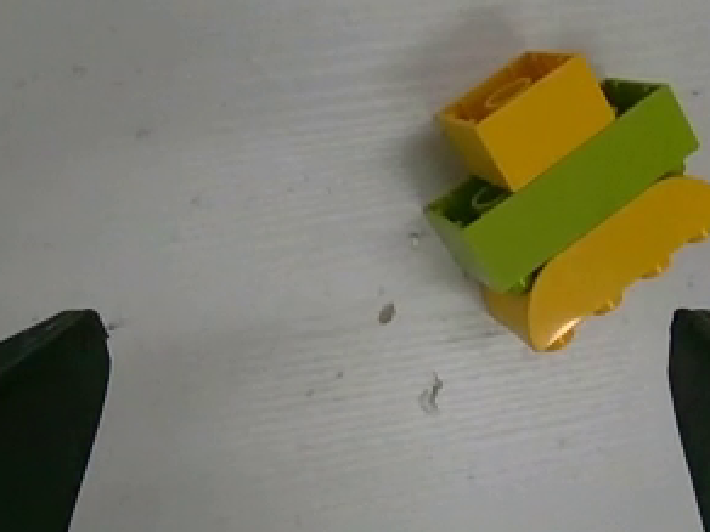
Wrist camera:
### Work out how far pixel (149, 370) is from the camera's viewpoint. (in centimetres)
24.6 centimetres

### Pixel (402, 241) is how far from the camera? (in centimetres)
25.3 centimetres

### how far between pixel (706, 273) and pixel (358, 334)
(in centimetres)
10.6 centimetres

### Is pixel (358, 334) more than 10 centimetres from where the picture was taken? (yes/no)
yes

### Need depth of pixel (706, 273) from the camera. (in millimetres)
277 millimetres

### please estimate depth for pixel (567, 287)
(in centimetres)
23.3 centimetres

